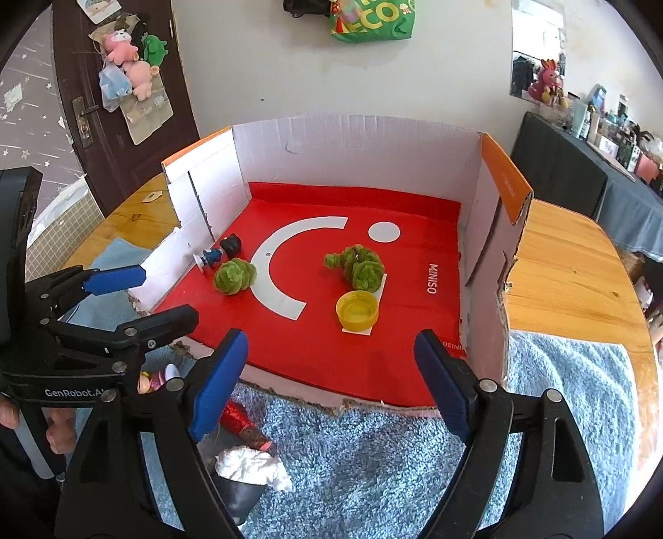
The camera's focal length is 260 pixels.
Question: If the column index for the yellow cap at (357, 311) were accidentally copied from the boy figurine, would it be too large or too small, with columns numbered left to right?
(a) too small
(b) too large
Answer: (a)

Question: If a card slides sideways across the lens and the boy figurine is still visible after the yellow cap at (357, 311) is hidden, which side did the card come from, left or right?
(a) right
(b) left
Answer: (a)

